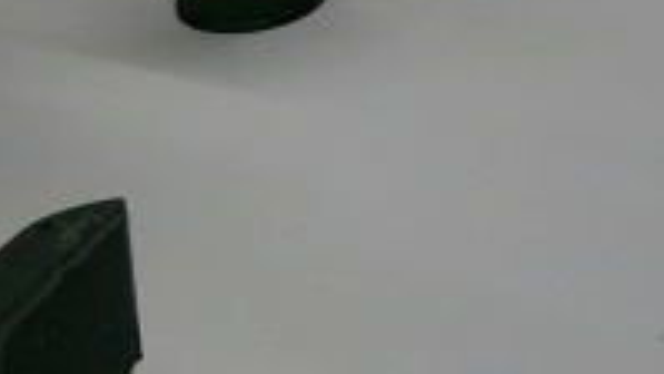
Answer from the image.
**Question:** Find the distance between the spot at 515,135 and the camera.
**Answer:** 11.0 inches

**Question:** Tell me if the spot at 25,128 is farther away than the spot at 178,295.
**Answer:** yep

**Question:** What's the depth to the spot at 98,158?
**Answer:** 11.6 inches

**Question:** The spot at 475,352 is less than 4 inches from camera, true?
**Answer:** nope

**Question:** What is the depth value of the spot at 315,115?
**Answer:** 12.0 inches

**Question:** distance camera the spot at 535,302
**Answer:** 8.3 inches

